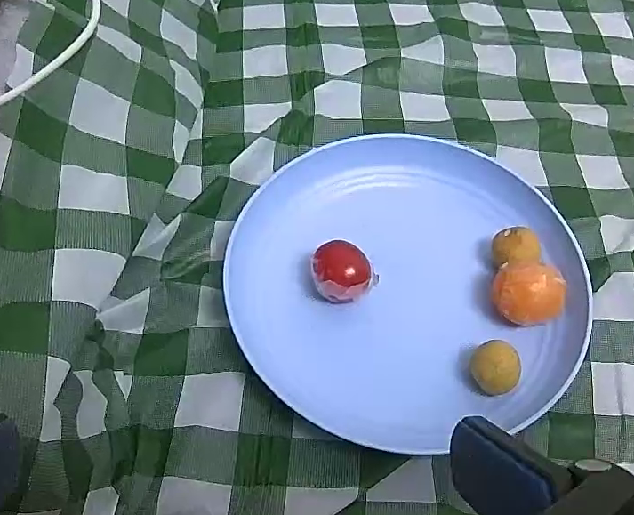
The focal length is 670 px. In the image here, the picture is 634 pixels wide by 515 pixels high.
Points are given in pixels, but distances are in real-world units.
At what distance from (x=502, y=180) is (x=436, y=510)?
0.20 metres

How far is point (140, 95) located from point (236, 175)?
77 mm

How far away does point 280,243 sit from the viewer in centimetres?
36.8

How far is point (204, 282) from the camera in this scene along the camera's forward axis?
14.17 inches

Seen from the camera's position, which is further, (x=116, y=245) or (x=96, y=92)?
(x=96, y=92)

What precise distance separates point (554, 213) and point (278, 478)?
214mm

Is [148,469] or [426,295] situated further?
[426,295]

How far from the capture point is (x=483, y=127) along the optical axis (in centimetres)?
43.6

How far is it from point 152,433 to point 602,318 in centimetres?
25.5

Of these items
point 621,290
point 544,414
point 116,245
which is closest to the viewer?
point 116,245

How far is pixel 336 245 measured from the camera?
0.35m

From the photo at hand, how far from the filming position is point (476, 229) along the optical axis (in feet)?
1.25

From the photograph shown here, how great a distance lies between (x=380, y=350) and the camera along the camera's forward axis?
0.34 metres

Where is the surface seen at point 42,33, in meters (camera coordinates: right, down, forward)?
(-0.141, -0.118, 0.310)

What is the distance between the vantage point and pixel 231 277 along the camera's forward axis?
1.107 ft

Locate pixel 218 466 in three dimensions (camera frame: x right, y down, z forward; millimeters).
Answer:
(-45, 98, 298)

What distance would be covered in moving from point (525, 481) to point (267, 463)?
209 millimetres

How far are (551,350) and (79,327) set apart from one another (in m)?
0.24

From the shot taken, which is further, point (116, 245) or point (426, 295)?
point (426, 295)

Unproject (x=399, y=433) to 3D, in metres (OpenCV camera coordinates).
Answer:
(0.041, 0.085, 0.312)

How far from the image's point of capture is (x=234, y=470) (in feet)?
0.98

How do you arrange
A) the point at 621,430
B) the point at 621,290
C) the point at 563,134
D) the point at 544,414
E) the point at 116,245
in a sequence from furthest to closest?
1. the point at 563,134
2. the point at 621,290
3. the point at 621,430
4. the point at 544,414
5. the point at 116,245

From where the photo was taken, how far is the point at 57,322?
22.9 cm
